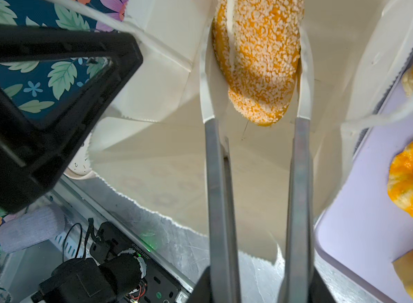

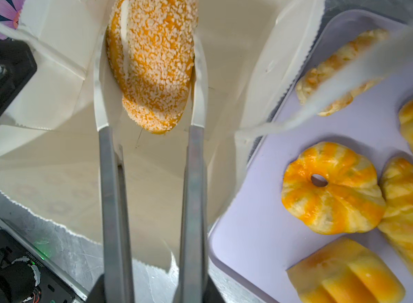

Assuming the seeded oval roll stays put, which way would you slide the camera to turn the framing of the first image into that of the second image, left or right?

right

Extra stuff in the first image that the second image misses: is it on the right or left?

left

